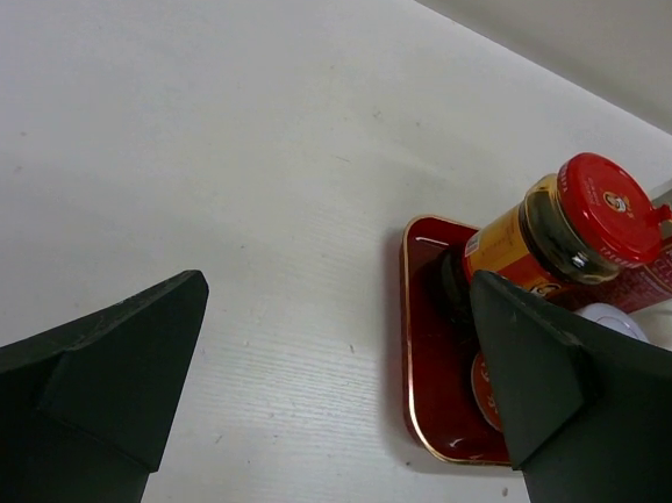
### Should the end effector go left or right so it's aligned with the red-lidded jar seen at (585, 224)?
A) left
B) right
B

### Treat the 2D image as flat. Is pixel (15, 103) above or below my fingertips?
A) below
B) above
B

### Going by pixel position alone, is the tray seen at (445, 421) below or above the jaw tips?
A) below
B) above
A

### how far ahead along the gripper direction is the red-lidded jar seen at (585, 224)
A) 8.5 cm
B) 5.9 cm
B

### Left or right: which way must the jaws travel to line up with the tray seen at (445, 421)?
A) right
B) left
A

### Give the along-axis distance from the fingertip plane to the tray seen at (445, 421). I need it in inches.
0.2 in.

